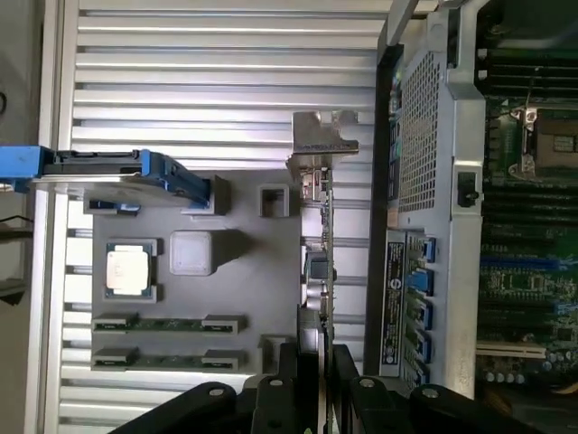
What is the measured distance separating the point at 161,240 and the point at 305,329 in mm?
280

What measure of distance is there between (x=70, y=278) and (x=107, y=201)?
11.5 cm

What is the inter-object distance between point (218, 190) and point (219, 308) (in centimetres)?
12.2

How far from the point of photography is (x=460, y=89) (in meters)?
0.20

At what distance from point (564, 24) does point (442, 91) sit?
0.651ft

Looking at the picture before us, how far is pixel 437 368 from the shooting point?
203mm

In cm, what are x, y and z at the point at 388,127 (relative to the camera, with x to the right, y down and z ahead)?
(9.9, -9.1, 34.8)

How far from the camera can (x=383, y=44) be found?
13.05 inches

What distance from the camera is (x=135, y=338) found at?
36.4cm

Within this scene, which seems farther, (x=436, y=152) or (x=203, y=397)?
(x=436, y=152)

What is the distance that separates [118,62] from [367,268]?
1.139 feet

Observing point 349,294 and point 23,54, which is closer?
point 349,294

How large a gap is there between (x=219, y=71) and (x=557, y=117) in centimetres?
34.1

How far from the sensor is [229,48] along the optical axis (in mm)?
380

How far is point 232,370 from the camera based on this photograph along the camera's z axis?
1.118 feet

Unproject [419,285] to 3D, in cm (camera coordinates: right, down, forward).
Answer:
(8.4, 4.1, 22.7)

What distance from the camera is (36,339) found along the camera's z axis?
380mm

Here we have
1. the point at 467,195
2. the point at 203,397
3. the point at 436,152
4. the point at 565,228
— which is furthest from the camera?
the point at 565,228

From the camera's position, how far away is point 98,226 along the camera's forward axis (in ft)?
1.22

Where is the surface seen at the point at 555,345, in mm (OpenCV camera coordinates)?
(255, 118, 334)

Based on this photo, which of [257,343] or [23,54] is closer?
[257,343]

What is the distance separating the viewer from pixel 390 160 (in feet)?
1.12

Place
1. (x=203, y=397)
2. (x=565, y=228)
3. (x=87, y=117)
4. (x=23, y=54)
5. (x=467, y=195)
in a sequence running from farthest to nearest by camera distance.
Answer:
1. (x=23, y=54)
2. (x=87, y=117)
3. (x=565, y=228)
4. (x=467, y=195)
5. (x=203, y=397)
